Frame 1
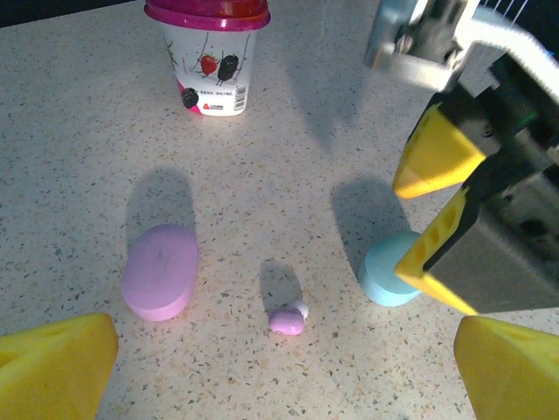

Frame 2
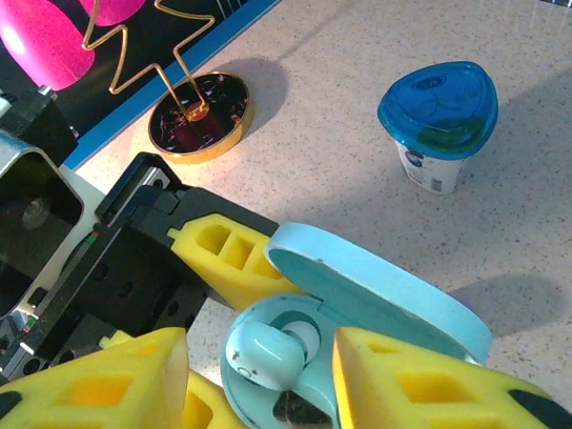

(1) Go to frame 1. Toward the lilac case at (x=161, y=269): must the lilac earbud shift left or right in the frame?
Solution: Left
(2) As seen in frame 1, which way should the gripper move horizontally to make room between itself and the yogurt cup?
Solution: Right
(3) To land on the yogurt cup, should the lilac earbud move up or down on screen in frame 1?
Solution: Up
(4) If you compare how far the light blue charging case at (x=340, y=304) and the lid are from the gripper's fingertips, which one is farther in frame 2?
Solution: The lid
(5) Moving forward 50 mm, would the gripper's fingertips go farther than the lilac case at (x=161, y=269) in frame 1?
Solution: No
